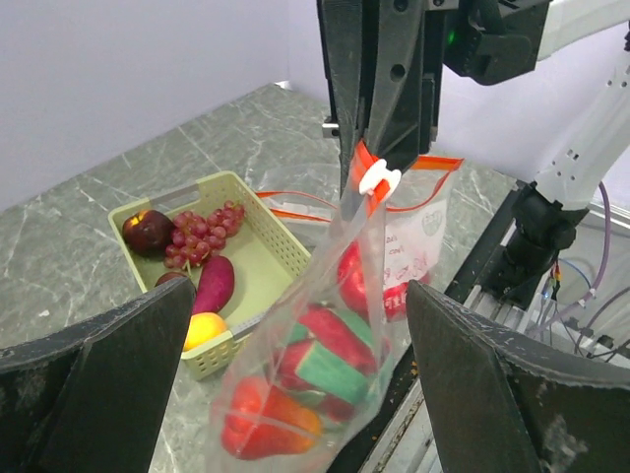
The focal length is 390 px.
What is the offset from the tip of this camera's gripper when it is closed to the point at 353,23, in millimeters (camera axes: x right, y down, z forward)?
(20, -134, 55)

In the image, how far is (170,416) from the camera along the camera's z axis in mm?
453

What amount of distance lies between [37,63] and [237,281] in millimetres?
487

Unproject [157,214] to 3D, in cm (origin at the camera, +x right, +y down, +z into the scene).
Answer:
(-23.6, -3.7, 57.7)

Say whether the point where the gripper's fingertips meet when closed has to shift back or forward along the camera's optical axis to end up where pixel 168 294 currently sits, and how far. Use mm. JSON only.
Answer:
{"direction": "back", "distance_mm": 24}

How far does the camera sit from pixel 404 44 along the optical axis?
20.0cm

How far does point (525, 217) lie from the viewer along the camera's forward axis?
55.2 centimetres

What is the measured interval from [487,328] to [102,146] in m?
0.868

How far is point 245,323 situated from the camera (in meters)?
0.448

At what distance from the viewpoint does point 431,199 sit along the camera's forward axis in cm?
31.1

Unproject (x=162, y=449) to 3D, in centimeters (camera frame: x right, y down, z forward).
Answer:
(-16.9, 23.6, 42.7)

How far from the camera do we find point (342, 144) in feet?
0.707

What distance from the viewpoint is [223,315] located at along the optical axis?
549 mm

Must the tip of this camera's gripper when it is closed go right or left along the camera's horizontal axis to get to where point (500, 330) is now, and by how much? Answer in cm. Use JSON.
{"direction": "right", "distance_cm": 4.4}

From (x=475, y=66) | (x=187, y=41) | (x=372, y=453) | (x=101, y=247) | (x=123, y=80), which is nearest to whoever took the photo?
(x=475, y=66)

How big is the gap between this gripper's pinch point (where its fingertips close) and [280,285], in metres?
0.448

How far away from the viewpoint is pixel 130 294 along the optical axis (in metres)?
0.573

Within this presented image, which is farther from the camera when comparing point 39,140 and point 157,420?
point 39,140

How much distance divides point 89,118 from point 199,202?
12.14 inches

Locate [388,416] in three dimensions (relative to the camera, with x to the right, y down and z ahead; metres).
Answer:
(0.091, 0.217, 0.471)

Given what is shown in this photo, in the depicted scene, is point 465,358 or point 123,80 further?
point 123,80

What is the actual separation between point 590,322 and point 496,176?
44.6 centimetres

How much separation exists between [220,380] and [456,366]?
44.5cm

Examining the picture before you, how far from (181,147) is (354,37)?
722 millimetres

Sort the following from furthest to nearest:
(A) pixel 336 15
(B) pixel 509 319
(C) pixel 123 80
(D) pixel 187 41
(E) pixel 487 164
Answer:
(E) pixel 487 164 → (D) pixel 187 41 → (C) pixel 123 80 → (B) pixel 509 319 → (A) pixel 336 15

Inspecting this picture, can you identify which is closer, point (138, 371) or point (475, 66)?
point (138, 371)

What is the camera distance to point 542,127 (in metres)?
0.773
